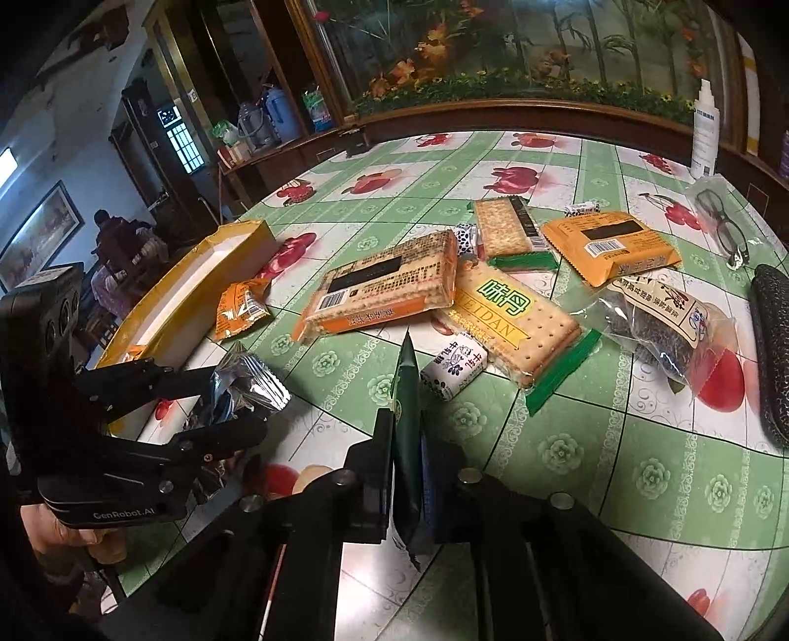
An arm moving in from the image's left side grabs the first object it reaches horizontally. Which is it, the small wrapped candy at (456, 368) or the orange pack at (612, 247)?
the small wrapped candy
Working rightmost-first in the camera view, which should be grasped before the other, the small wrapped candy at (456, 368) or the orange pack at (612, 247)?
the orange pack
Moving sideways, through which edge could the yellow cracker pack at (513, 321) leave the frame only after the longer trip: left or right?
left
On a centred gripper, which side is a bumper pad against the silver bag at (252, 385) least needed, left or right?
right
